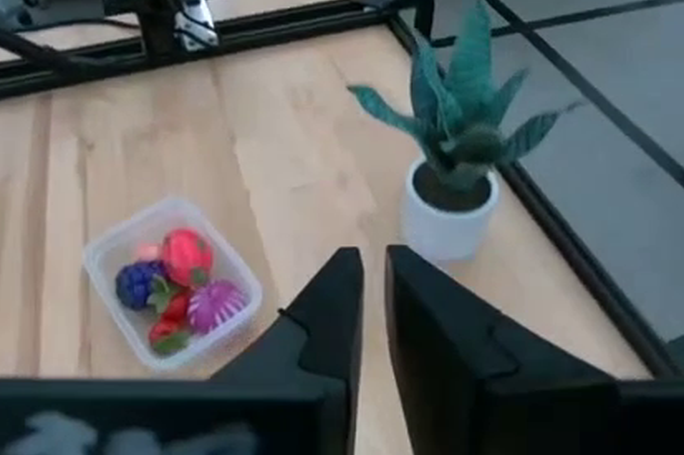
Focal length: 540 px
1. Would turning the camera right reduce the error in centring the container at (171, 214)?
no
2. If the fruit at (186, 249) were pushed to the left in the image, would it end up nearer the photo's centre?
no
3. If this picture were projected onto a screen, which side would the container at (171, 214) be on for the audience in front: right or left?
left
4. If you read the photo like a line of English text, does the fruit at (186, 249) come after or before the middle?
before
